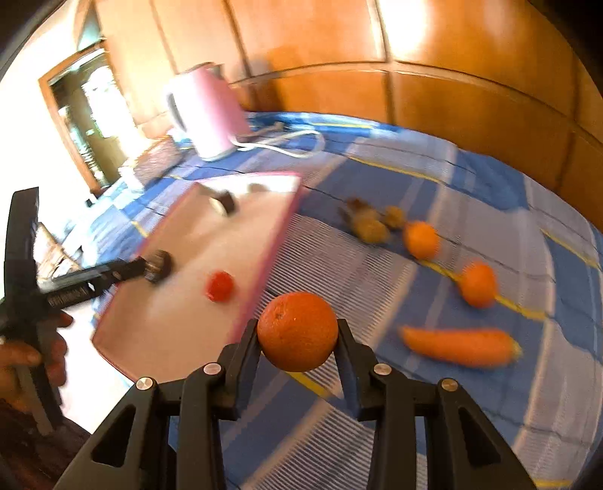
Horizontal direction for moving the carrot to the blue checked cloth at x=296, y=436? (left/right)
left

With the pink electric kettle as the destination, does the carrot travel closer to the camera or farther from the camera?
farther

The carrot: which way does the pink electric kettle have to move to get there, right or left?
right

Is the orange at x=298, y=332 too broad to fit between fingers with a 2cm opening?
yes

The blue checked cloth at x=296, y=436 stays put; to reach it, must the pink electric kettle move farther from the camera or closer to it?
closer

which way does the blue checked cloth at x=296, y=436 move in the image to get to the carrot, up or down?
up

